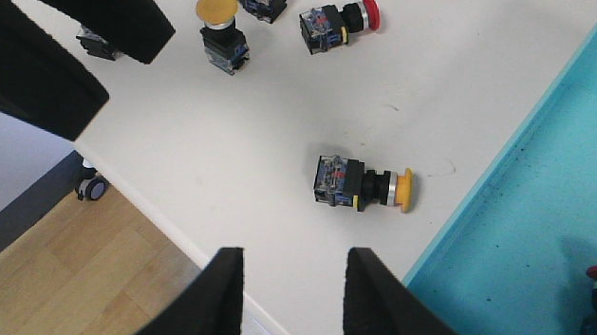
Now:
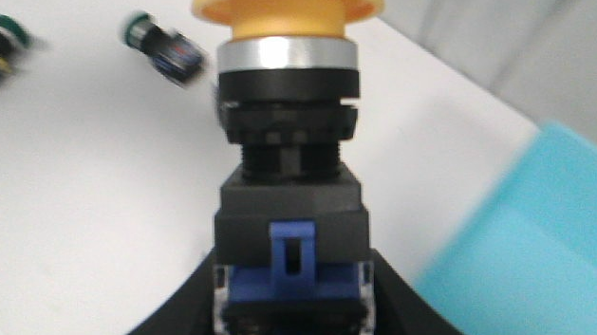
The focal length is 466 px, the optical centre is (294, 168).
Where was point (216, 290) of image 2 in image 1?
on the gripper
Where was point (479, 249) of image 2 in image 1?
[561, 129]
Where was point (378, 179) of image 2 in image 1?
[458, 81]
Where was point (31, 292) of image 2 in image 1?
[187, 197]
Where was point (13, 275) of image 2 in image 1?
[171, 186]
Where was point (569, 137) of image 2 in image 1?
out of view
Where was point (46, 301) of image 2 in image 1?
[198, 202]
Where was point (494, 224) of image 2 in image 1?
[575, 106]
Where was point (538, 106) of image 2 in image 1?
out of view
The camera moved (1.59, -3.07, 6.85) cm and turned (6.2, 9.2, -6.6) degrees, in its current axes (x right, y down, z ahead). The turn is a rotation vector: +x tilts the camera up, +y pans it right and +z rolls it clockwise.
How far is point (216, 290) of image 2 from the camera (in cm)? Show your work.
In image 1: it moves with the camera, so can't triangulate
Estimated depth ≈ 8.8 cm
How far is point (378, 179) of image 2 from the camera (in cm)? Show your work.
In image 1: (458, 81)
Lens distortion: small
Corrected for the turn = (458, 81) rotated by (-6.2, -9.2, 6.6) degrees = (382, 149)
Shift in y = 149 − 179 = -30 px
Pixels from centre = 149 − 168 = -19 px
Depth = (focal length × move down − pixels from centre × move ahead) / shift = (466 × (-3.07) − (-19) × 6.85) / (-30) = (-1430.62 − (-130.15)) / (-30) = -1300.47 / (-30) = 43.3 cm
